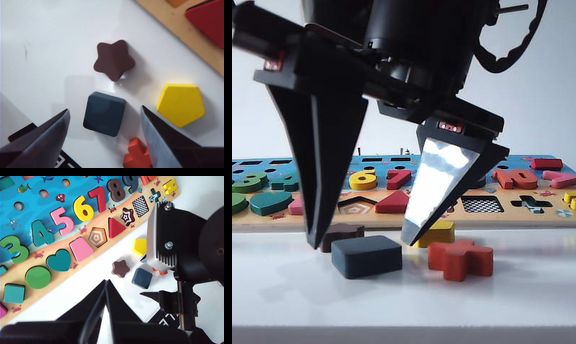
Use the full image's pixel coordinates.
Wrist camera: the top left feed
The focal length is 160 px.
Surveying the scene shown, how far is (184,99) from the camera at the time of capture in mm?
123

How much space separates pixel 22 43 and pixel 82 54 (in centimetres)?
6.5

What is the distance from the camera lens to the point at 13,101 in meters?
0.17

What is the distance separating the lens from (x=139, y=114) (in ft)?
0.49

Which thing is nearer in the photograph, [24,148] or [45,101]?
[24,148]

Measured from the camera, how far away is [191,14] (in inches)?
3.96

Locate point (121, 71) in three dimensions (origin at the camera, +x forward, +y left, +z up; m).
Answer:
(0.132, -0.006, 0.010)

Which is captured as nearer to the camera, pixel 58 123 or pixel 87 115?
pixel 58 123

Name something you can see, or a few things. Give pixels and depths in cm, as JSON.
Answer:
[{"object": "cube", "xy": [105, 113], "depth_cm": 14.0}, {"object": "dark brown star", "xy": [114, 59], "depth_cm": 13.0}, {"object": "yellow pentagon", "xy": [180, 103], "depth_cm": 12.5}]

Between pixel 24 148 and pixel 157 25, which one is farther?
pixel 157 25

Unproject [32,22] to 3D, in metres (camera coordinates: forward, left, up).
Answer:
(0.152, 0.077, 0.057)

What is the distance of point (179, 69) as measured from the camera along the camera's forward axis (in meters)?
0.12

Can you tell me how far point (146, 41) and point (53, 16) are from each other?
0.287ft

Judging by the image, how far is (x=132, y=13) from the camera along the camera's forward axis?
128mm

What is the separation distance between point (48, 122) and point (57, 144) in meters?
0.01

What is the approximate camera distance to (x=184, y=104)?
124mm

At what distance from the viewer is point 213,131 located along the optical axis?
0.13 meters
